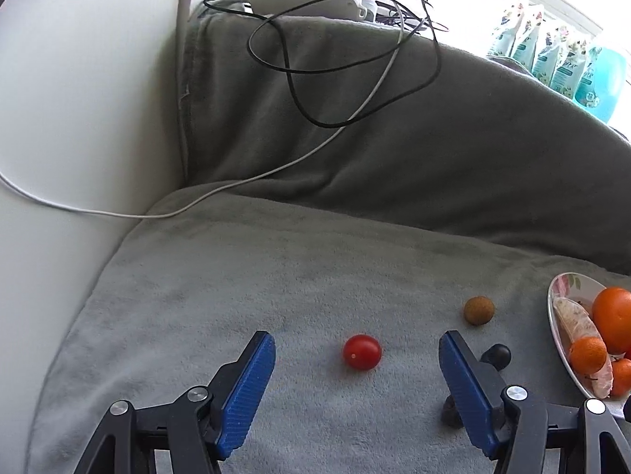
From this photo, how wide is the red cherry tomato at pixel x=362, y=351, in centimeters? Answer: approx. 2.5cm
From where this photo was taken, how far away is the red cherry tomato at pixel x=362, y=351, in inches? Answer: approx. 7.2in
